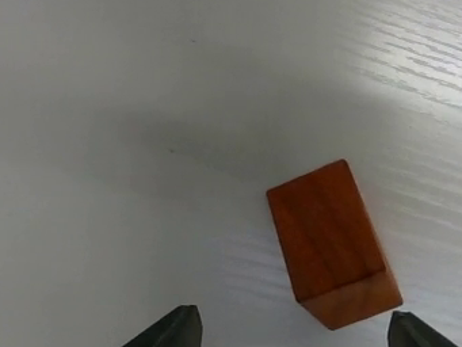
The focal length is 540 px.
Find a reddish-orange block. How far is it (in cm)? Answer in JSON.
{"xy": [342, 279], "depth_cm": 15.9}
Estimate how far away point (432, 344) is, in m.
0.113
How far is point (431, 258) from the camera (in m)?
0.187
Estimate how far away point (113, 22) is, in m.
0.162
